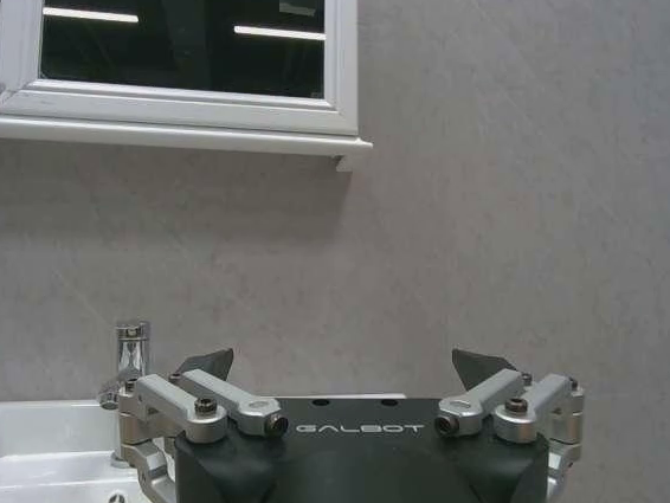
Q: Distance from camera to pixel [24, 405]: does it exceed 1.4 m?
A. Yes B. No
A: B
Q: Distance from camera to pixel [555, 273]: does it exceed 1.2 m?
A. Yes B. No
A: B
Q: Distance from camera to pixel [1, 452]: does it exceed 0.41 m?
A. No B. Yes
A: B
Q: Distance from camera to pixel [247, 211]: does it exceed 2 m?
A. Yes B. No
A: B
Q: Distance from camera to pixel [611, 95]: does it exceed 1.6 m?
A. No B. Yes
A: A
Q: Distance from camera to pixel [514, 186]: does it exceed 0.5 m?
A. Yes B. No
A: A
